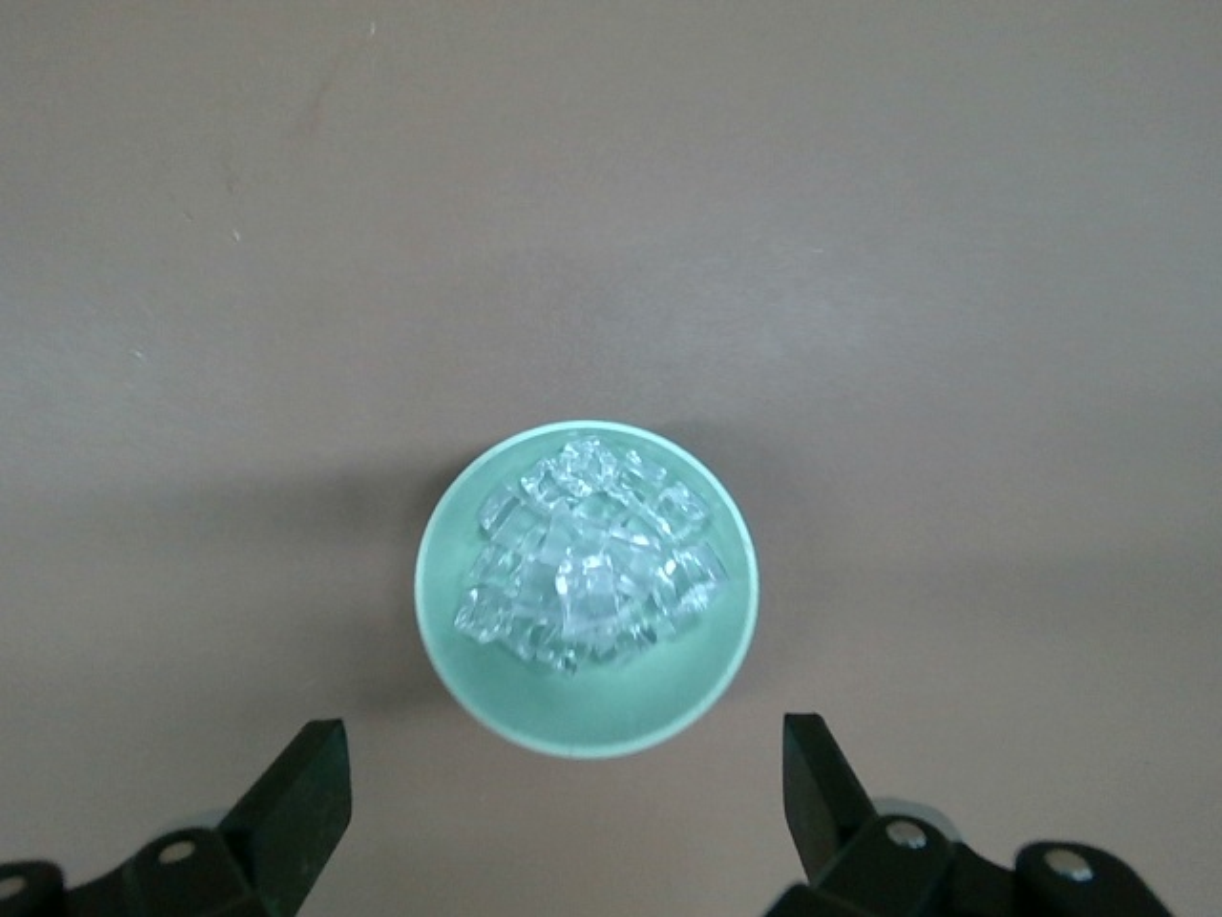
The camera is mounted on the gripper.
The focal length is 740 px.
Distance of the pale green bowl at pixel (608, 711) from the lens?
30.8 centimetres
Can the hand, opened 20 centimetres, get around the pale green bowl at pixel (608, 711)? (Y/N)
Y
